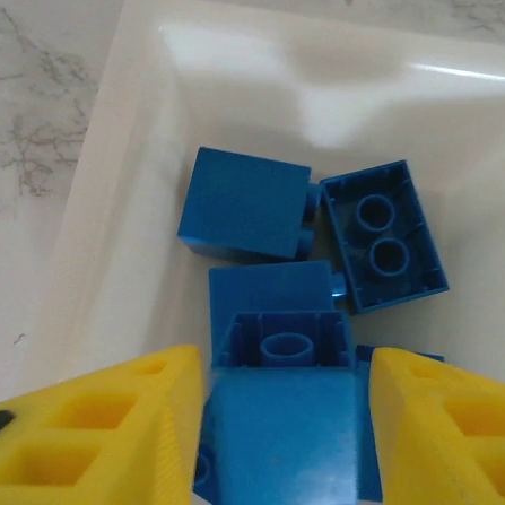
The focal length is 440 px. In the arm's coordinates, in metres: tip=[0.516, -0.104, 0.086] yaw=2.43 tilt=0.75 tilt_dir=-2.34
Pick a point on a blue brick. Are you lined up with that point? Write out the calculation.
Blue brick: pixel (283, 409)
Going straight down, the gripper lands at: (283, 364)
Gap right in the picture ≈ 0.000 m
Gap up in the picture ≈ -0.011 m
Picture right, in the arm's axes = (cos(yaw), sin(yaw)) = (cos(2.43), sin(2.43)) = (-0.757, 0.653)
Picture up, in the arm's axes = (-sin(yaw), cos(yaw)) = (-0.653, -0.757)
Move = gap right * picture right + gap up * picture up = 0.000 * (-0.757, 0.653) + (-0.011) * (-0.653, -0.757) = (0.007, 0.008) m
Goal = tip + move = (0.516, -0.104) + (0.007, 0.008) = (0.523, -0.096) m
Length of the move = sqrt(0.007^2 + 0.008^2) = 0.011 m
Lined up (within 0.02 m)? 0.011 < 0.02, so yes
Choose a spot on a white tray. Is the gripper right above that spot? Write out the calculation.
White tray: pixel (121, 200)
Going straight down, the gripper lands at: (283, 364)
Gap right in the picture ≈ -0.039 m
Gap up in the picture ≈ 0.038 m
Picture right, in the arm's axes = (cos(yaw), sin(yaw)) = (cos(2.43), sin(2.43)) = (-0.757, 0.653)
Picture up, in the arm's axes = (-sin(yaw), cos(yaw)) = (-0.653, -0.757)
Move = gap right * picture right + gap up * picture up = -0.039 * (-0.757, 0.653) + 0.038 * (-0.653, -0.757) = (0.005, -0.054) m
Goal = tip + move = (0.516, -0.104) + (0.005, -0.054) = (0.521, -0.158) m
Length of the move = sqrt(0.005^2 + (-0.054)^2) = 0.054 m
Lined up (within 0.02 m)? 0.054 >= 0.02, so no
